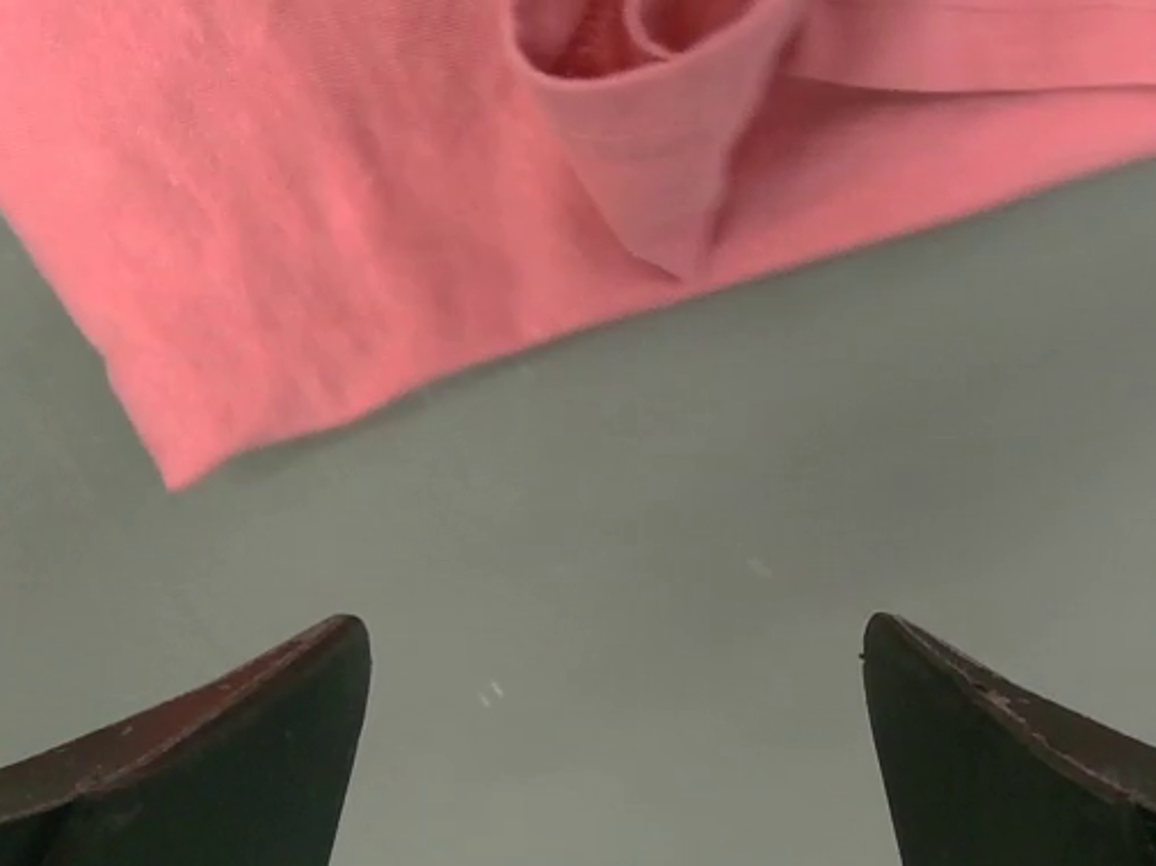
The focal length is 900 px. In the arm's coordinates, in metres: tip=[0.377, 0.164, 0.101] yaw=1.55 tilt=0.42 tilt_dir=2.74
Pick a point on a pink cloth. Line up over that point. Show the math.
Pink cloth: at (304, 188)
Spot straight below the gripper: (562, 440)
Offset right in the image ≈ -0.052 m
Offset up in the image ≈ 0.061 m
Image right, in the arm's axes = (cos(yaw), sin(yaw)) = (cos(1.55), sin(1.55)) = (0.021, 1.000)
Image up, in the arm's axes = (-sin(yaw), cos(yaw)) = (-1.000, 0.021)
Move = offset right * image right + offset up * image up = -0.052 * (0.021, 1.000) + 0.061 * (-1.000, 0.021) = (-0.062, -0.051) m
Goal = tip + move = (0.377, 0.164) + (-0.062, -0.051) = (0.315, 0.113) m
Distance to move = sqrt((-0.062)^2 + (-0.051)^2) = 0.080 m
Already lined up (within 0.02 m)? 0.080 >= 0.02, so no
